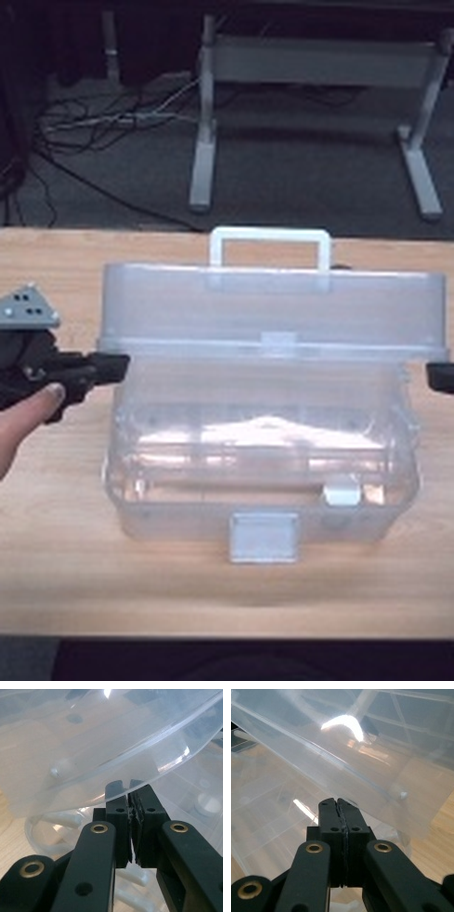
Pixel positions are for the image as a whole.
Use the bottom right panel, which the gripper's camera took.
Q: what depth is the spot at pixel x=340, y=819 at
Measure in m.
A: About 0.095 meters.
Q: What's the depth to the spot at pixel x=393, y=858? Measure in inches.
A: The depth is 2.7 inches.
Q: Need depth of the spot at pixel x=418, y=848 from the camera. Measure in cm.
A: About 34.7 centimeters.
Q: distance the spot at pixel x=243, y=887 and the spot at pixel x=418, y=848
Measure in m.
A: Roughly 0.335 meters.
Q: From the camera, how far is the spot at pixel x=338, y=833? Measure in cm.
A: About 8.0 centimeters.
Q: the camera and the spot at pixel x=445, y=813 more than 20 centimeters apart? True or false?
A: True
